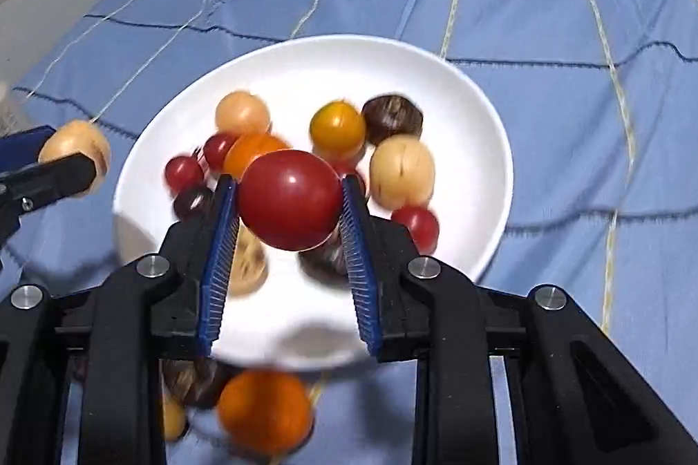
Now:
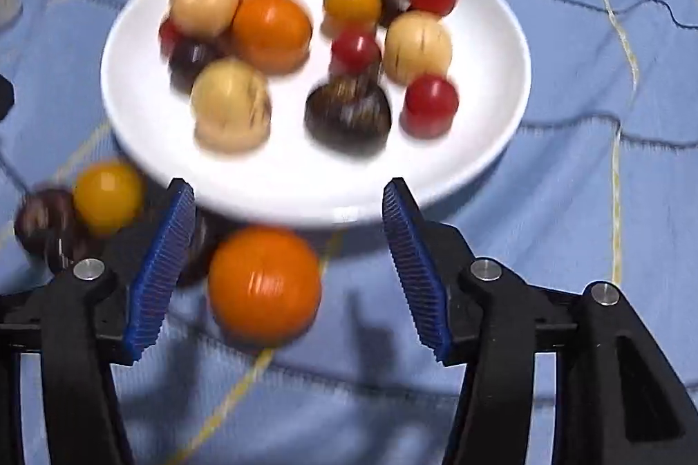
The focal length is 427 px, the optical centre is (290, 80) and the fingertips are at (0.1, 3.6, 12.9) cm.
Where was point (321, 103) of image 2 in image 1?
[309, 250]
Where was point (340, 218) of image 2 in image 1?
[332, 359]
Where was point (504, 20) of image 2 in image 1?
[488, 120]
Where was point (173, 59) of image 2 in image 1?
[176, 207]
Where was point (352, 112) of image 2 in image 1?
[336, 254]
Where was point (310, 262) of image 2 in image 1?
[305, 395]
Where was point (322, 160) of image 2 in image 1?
[315, 293]
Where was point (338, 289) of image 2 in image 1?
[334, 408]
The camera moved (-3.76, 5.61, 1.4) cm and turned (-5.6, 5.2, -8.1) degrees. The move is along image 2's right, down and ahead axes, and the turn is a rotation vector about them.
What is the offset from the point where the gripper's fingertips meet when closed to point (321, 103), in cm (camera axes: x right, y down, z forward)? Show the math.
In image 1: (309, 250)
Lens distortion: too large to triangulate
Depth by eye ≈ 21.5 cm
Right of the camera = (x − centre x) × depth ÷ focal length = (321 − 290) × 21.5 ÷ 427 = 1.6 cm
Down from the camera = (y − centre y) × depth ÷ focal length = (103 − 80) × 21.5 ÷ 427 = 1.2 cm
Offset = (right, down, depth) − fingertips = (1.6, 1.2, 21.5) − (0.1, 3.6, 12.9) = (1.5, -2.4, 8.6) cm
If I closed now, would that point be between the fingertips? no
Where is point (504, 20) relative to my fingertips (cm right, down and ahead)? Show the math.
In image 1: (488, 120)
Lens distortion: too large to triangulate
Depth by eye ≈ 24.7 cm
Right of the camera ≈ 13.7 cm
Down from the camera ≈ -3.8 cm
Offset = (right, down, depth) − fingertips = (13.7, -3.8, 24.7) − (0.1, 3.6, 12.9) = (13.6, -7.4, 11.8) cm
If I closed now, would that point be between the fingertips? no
